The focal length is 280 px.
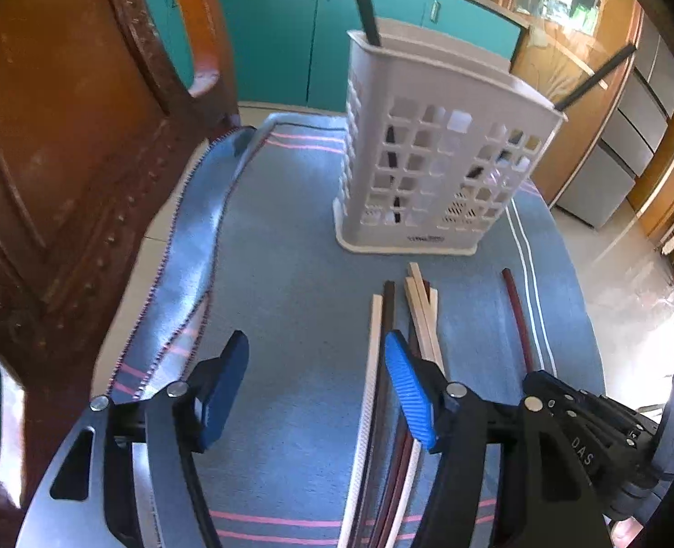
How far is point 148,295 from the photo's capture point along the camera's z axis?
177mm

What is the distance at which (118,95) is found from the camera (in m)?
0.090

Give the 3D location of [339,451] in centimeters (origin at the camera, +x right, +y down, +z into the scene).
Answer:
(0.3, 10.5, 14.1)

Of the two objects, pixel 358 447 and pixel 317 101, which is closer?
pixel 358 447

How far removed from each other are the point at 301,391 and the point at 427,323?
9.5 cm

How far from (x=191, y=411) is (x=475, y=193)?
7.89 inches

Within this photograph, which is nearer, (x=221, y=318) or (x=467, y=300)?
(x=221, y=318)

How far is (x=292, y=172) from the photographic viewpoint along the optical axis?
0.812 ft

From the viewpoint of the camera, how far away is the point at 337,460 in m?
0.137

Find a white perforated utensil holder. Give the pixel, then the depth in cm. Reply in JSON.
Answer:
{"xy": [436, 155], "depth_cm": 14.7}

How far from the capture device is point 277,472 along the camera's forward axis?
0.417ft

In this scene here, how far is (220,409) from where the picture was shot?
0.241 feet

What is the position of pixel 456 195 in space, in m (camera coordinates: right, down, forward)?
(0.085, -0.054, 0.178)

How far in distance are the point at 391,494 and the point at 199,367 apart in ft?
0.453

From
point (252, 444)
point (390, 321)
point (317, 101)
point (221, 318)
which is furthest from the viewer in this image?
point (317, 101)

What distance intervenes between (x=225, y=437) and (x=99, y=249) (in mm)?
122

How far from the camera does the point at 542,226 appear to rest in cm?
26.1

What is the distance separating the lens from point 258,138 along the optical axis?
0.263 metres
